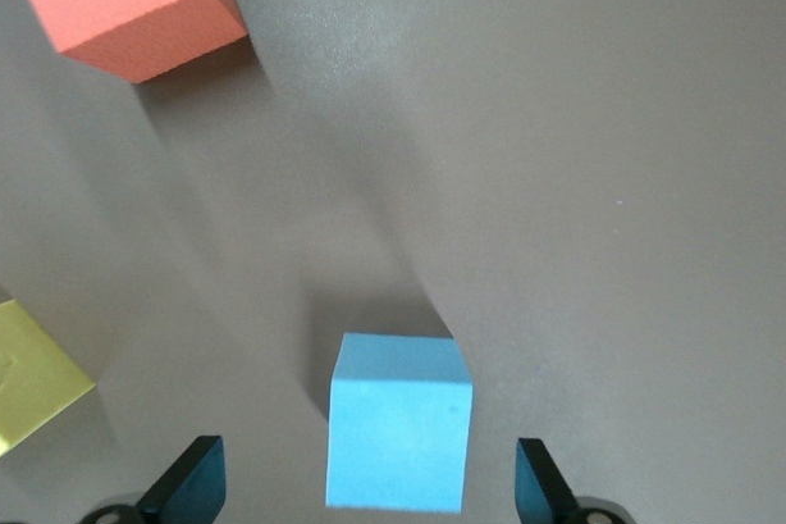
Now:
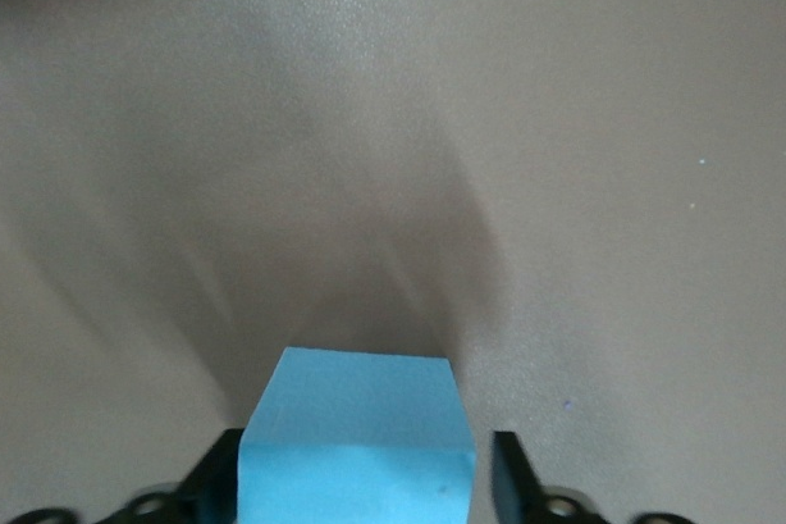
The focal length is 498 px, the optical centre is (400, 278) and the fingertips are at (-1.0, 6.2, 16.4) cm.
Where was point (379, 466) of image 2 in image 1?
[414, 395]
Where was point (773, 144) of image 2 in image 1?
[666, 189]
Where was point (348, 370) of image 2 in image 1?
[389, 345]
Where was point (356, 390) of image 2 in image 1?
[395, 356]
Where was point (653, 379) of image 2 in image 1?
[598, 352]
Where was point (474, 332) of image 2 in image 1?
[471, 321]
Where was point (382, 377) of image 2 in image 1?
[411, 348]
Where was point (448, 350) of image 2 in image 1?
[454, 333]
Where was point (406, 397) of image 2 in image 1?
[428, 359]
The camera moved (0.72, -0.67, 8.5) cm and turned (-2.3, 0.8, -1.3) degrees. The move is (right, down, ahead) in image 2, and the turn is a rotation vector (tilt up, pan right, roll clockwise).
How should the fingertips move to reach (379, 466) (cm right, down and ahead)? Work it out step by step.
Same point in image 1: (414, 395)
Lens distortion: small
Without the rotation = (414, 395) rotated by (2.3, -0.8, 1.3) degrees = (405, 374)
Disparity in y = 374 - 466 = -92 px
Pixels from centre = 374 - 278 = 96 px
Depth = (focal length · move down - pixels from centre · move ahead) / disparity = (498 · (-0.67) - 96 · 8.5) / (-92) = (-333.66 - 816) / (-92) = -1149.66 / (-92) = 12.5 cm
Right of the camera = (x - centre x) · depth / focal length = (379 - 400) · 12.5 / 498 = -0.5 cm
Down from the camera = (y - centre y) · depth / focal length = (466 - 278) · 12.5 / 498 = 4.7 cm
From the fingertips = (right, down, depth) - fingertips = (-0.5, 4.7, 12.5) - (-1.0, 6.2, 16.4) = (0.5, -1.5, -3.9) cm
Would closing now pinch that exact spot? maybe
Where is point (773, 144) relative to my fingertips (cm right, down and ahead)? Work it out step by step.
Same point in image 1: (666, 189)
Lens distortion: small
Without the rotation = (666, 189) rotated by (2.3, -0.8, 1.3) degrees = (661, 175)
Disparity in x = 661 - 773 = -112 px
Pixels from centre = 661 - 400 = 261 px
Depth = (focal length · move right - pixels from centre · move ahead) / disparity = (498 · 0.72 - 261 · 8.5) / (-112) = (358.56 - 2218.5) / (-112) = -1859.94 / (-112) = 16.6 cm
Right of the camera ≈ 12.6 cm
Down from the camera ≈ -4.5 cm
From the fingertips = (right, down, depth) - fingertips = (12.6, -4.5, 16.6) - (-1.0, 6.2, 16.4) = (13.6, -10.7, 0.2) cm
Would closing now pinch that exact spot? no
